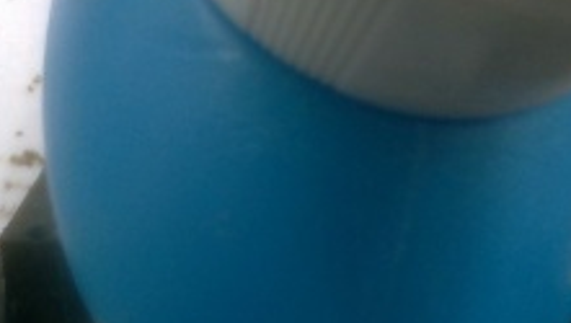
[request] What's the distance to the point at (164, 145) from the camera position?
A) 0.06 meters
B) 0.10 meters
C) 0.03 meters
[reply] A
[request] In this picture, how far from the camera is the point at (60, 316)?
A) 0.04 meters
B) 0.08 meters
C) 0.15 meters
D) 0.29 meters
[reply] B
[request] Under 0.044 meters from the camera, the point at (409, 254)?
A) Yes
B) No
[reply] B
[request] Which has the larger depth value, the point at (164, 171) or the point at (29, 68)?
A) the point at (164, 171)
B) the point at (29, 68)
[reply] B
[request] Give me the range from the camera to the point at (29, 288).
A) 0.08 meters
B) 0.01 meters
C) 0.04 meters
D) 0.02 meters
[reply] A
